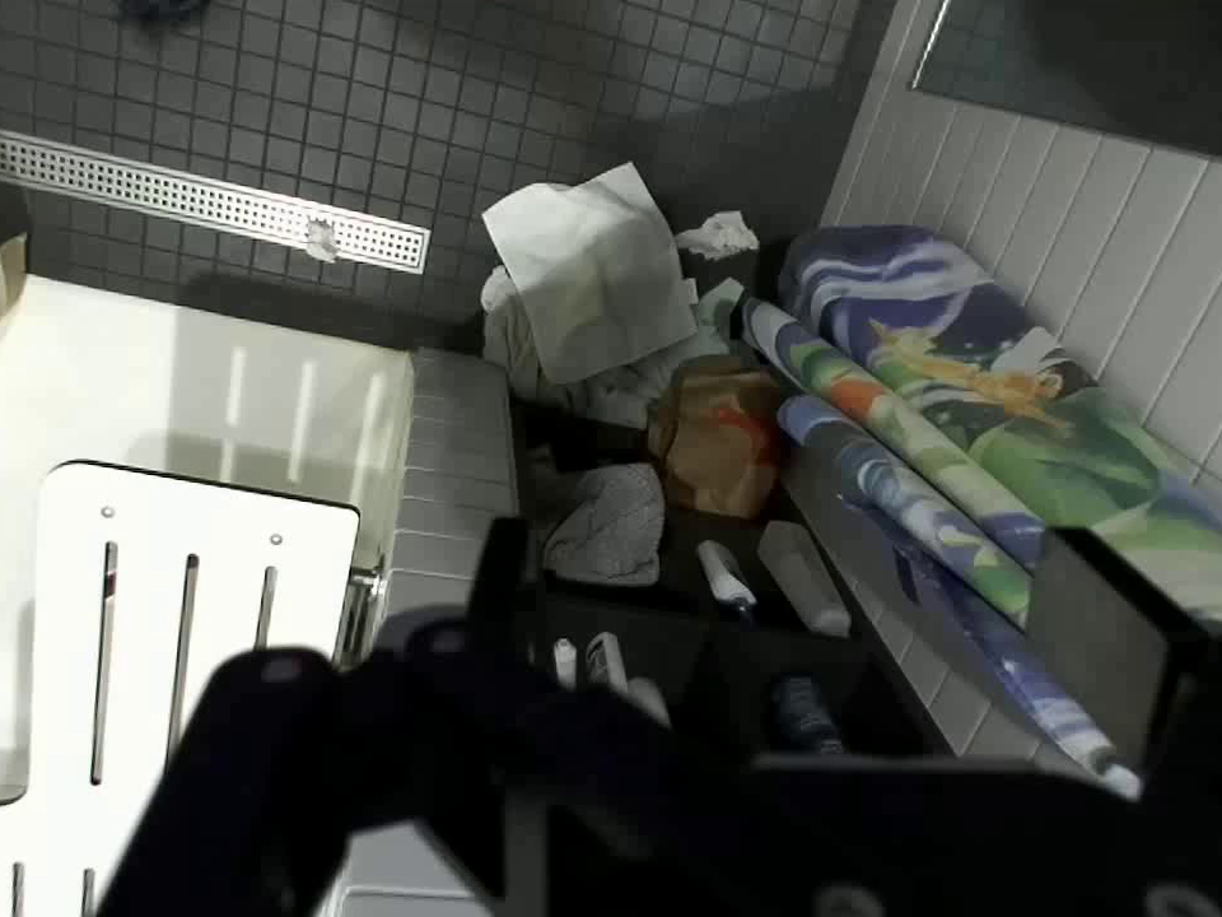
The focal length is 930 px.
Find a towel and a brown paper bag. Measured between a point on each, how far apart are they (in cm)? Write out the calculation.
Towel: pixel (581, 237), depth: about 149.7 cm
Brown paper bag: pixel (710, 434), depth: about 137.2 cm
Offset in the image plane: about 37.5 cm
Depth offset = 149.7 - 137.2 = 12.5 cm
Straight-line distance = sqrt(offset in the image plane^2 + depth offset^2) = sqrt(37.5^2 + 12.5^2) = 39.5 cm
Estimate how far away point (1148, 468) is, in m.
0.743
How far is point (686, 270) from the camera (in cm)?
157.9
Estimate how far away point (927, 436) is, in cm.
85.3
